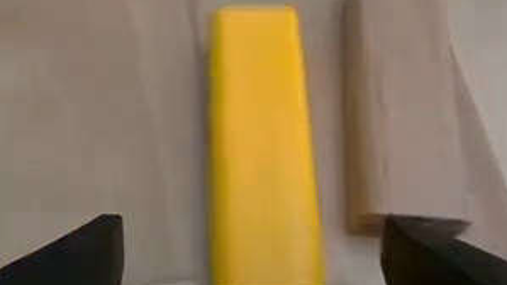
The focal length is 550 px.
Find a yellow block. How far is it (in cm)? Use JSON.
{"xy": [265, 177], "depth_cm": 12.4}
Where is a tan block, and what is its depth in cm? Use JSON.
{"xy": [404, 95], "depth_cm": 13.3}
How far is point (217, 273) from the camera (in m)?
0.119
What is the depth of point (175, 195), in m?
0.138
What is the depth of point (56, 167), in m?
0.143
